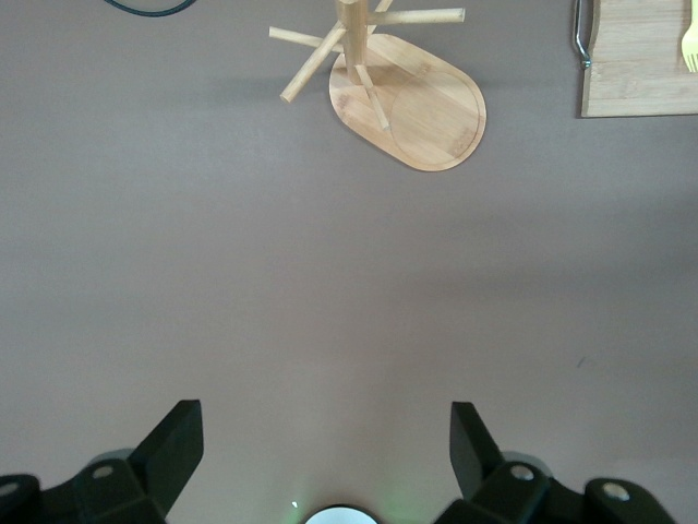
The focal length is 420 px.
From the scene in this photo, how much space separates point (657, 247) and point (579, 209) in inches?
5.11

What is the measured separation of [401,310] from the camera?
0.64 m

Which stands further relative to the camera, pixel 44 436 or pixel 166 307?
pixel 44 436

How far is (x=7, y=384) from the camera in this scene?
677mm

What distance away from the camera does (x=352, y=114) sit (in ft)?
1.86

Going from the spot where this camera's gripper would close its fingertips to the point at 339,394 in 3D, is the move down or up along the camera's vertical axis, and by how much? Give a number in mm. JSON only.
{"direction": "down", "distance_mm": 140}

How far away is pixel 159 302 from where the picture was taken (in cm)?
64.1

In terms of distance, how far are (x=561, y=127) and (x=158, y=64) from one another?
554 mm

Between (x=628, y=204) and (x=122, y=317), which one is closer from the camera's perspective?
(x=628, y=204)

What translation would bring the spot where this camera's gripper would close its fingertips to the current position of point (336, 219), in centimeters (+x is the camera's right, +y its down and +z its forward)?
(-1.3, -12.9, 44.4)

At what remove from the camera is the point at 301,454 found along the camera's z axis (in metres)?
0.69

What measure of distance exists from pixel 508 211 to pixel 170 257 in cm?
49.7

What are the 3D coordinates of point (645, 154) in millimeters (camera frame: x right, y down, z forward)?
(404, -155, 578)

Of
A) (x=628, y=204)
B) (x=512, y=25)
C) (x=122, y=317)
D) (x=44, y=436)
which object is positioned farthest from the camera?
(x=44, y=436)

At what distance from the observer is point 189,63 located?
0.57 meters

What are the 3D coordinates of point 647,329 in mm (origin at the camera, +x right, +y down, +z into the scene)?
(445, 94, 632)

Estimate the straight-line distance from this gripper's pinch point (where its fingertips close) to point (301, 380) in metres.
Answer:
0.52

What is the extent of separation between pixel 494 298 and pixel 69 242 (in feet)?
2.10

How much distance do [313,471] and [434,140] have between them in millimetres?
554

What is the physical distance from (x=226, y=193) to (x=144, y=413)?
0.39 meters

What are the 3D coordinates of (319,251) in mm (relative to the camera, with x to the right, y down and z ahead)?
(-49, -22, 619)

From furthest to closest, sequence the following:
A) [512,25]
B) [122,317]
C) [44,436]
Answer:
1. [44,436]
2. [122,317]
3. [512,25]

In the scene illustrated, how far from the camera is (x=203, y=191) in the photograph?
1.980 ft

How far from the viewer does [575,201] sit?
0.59 metres

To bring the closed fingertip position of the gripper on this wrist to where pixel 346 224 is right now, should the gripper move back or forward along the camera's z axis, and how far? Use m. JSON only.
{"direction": "forward", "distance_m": 0.445}

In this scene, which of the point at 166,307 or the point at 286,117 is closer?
the point at 286,117

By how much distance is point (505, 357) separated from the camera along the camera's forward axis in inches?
25.49
